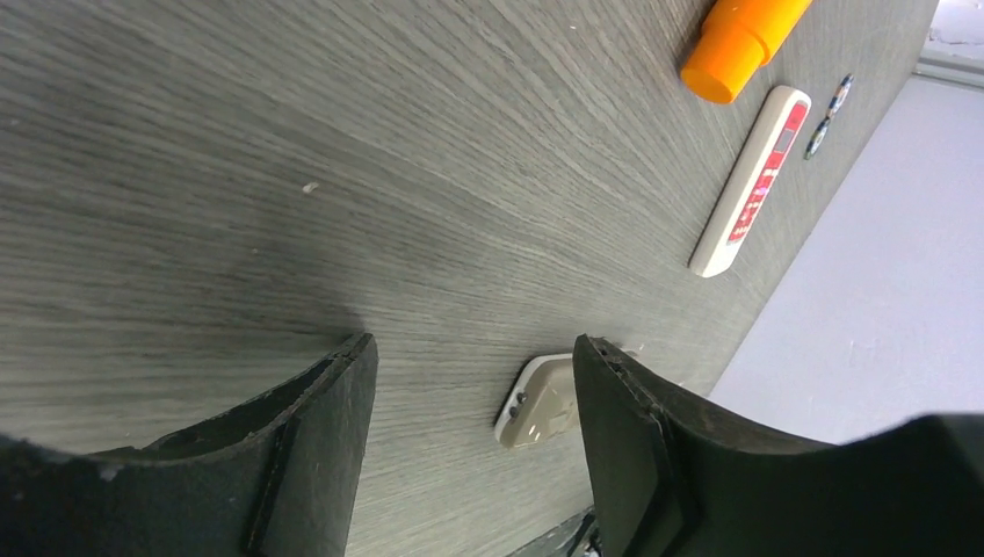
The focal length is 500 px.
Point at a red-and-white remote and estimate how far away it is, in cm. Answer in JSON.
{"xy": [783, 113], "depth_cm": 30.6}
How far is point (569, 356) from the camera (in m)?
0.26
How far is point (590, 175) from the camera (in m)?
0.20
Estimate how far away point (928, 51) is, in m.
0.72
